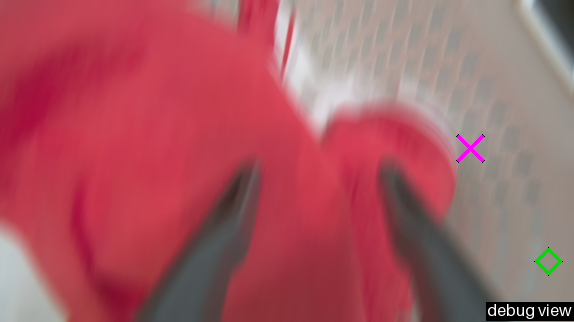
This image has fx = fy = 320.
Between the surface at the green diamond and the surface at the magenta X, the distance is 54 millimeters.
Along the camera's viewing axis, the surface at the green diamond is 105 millimeters out.
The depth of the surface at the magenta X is 133 millimeters.
